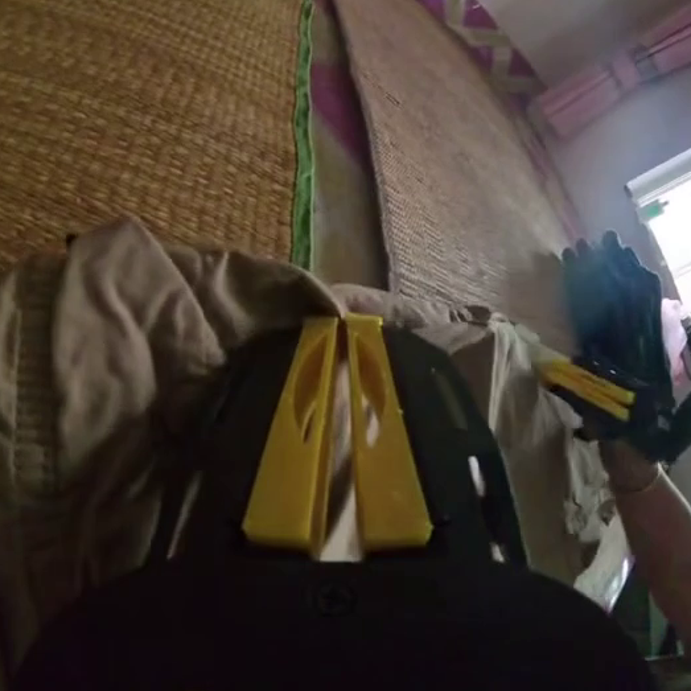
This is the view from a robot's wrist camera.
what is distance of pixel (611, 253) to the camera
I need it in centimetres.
64.8 centimetres
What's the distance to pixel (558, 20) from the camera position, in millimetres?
1100 millimetres
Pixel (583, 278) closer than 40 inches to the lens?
Yep
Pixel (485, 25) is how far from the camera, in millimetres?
1180 millimetres
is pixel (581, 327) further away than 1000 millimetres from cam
Nope
